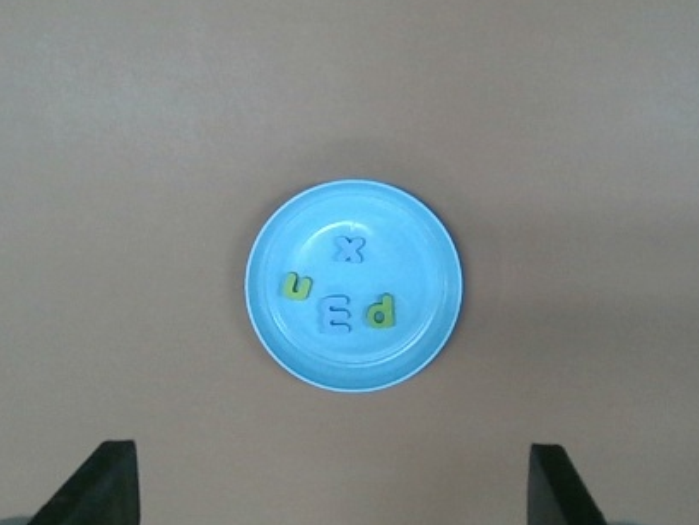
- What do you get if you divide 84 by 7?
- Dividing 84 by 7 gives 12.
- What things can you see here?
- A plate, four letter pieces, and gripper fingers
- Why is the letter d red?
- It's not red; it's green
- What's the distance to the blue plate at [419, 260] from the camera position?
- 627 millimeters
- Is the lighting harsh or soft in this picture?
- Fairly soft, with faint shadows
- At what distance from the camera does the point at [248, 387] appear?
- 656 millimeters
